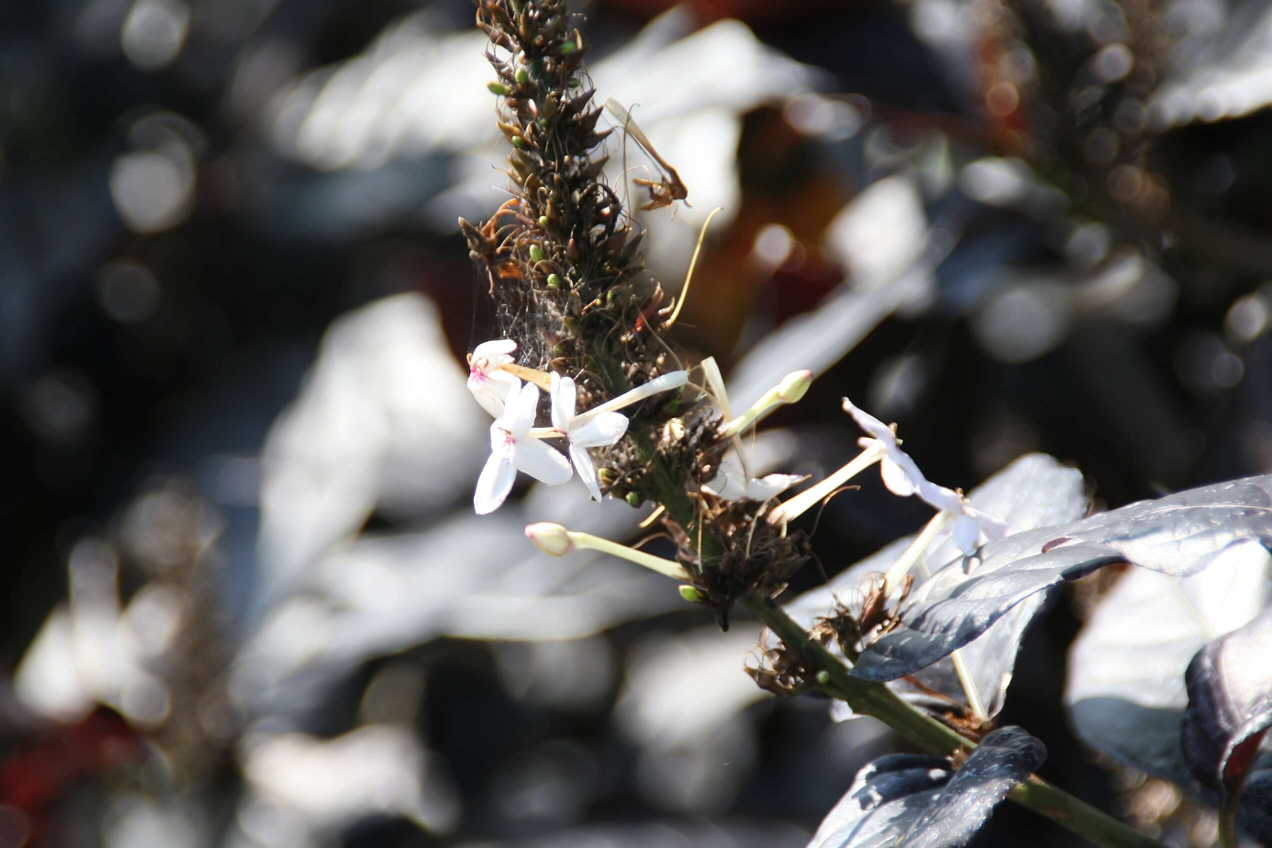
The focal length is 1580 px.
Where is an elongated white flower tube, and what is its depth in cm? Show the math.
Location: (589, 542)
Edge pixels: (525, 529), (688, 574)
Span in pixels = √((688 − 525)² + (574 − 529)²) = 169 px
Physical span ≈ 2.4 cm
Distance from the camera = focal length × physical span / span in pixels = 1580 × 2.4 / 169 = 22.4 cm
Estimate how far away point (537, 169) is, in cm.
21.3
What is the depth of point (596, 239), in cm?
21.7
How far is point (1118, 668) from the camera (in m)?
0.277
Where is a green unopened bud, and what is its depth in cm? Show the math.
Location: (770, 402)
Edge pixels: (721, 436), (812, 373)
Span in pixels = √((812 − 721)² + (436 − 373)²) = 111 px
Physical span ≈ 1.6 cm
Distance from the camera = focal length × physical span / span in pixels = 1580 × 1.6 / 111 = 22.8 cm
